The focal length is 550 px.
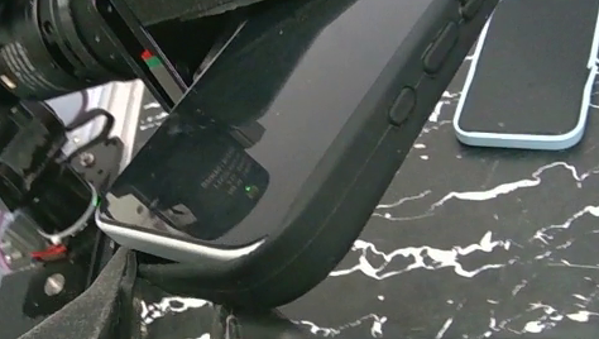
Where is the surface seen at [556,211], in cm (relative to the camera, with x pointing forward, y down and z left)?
(34.5, 2.5, -14.7)

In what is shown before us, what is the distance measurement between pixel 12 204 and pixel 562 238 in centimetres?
38.3

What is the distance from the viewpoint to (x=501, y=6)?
46.0 centimetres

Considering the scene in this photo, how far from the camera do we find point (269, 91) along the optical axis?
12.4cm

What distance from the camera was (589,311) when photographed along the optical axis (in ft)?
0.990

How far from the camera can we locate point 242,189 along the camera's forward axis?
106mm

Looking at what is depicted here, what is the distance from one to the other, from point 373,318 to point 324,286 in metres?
0.040

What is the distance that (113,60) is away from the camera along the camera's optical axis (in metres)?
0.212

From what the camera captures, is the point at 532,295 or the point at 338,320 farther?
the point at 338,320

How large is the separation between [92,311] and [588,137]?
35.3 cm

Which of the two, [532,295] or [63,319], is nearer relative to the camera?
[63,319]

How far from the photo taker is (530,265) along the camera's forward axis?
328 mm

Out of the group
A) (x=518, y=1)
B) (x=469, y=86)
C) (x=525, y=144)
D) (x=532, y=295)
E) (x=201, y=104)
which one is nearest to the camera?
(x=201, y=104)

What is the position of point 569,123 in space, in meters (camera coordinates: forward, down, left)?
(0.369, -0.028, -0.163)

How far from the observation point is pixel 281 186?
0.101m

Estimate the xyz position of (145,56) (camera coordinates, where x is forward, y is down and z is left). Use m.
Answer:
(0.178, -0.037, 0.051)

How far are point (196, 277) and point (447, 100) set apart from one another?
0.359 metres

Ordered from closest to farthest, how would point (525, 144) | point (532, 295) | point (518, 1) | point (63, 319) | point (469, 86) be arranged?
point (63, 319) < point (532, 295) < point (525, 144) < point (469, 86) < point (518, 1)

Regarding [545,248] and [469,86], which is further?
[469,86]

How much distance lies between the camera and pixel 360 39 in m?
0.120

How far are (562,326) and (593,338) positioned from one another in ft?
0.044

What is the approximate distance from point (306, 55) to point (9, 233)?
0.492 m

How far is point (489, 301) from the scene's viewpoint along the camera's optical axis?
0.321m
